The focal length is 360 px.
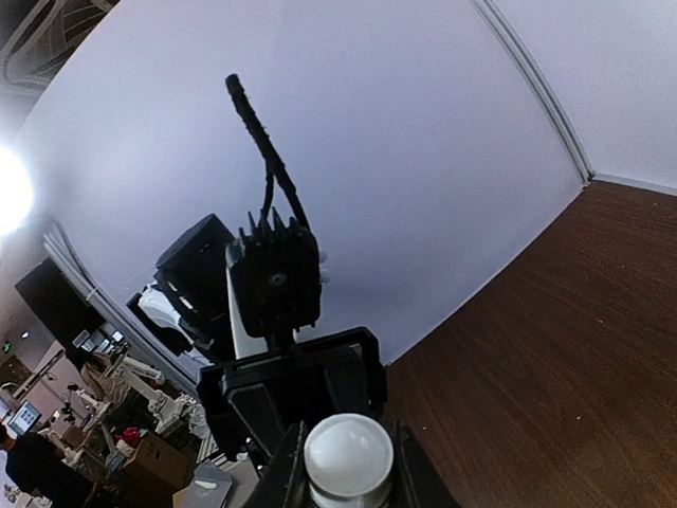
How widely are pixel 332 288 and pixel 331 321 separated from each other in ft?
0.24

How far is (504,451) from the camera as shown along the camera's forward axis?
0.39 meters

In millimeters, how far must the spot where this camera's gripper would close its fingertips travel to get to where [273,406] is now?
68

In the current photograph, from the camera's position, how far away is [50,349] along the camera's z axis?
2869 mm

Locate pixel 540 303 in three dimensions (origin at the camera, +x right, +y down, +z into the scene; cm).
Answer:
(33.3, 8.8, 54.3)

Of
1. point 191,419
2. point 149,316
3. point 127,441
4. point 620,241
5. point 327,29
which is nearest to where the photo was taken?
point 149,316

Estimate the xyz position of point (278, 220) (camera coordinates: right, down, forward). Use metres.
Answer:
(-0.025, -0.012, 0.138)

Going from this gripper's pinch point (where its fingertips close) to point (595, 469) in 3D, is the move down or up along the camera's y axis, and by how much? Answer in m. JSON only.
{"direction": "down", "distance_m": 0.188}

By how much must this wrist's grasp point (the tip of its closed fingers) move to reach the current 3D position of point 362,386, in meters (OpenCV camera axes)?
(0.007, 0.009, 0.070)

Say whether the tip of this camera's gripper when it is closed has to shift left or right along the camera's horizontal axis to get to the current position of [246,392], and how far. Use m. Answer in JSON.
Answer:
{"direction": "left", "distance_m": 0.046}

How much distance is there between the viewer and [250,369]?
0.557 feet

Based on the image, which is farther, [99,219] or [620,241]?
[99,219]

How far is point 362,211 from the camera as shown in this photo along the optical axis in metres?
0.68

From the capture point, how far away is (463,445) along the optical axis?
17.31 inches

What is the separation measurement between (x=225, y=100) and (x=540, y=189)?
2.242ft

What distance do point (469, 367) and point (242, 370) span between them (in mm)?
481

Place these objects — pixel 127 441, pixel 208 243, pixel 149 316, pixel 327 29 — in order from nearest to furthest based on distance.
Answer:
1. pixel 208 243
2. pixel 149 316
3. pixel 327 29
4. pixel 127 441

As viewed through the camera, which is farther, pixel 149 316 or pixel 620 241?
pixel 620 241

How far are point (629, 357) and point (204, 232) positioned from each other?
497mm

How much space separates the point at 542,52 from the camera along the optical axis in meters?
0.57

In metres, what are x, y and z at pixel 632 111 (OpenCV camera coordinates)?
(0.513, -0.249, 0.460)

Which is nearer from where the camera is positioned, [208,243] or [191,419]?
[208,243]

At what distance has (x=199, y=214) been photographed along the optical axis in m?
0.64

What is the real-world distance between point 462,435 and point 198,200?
60.0cm

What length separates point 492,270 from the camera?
707 mm

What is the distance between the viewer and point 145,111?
0.57m

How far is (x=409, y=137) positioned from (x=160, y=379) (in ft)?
3.89
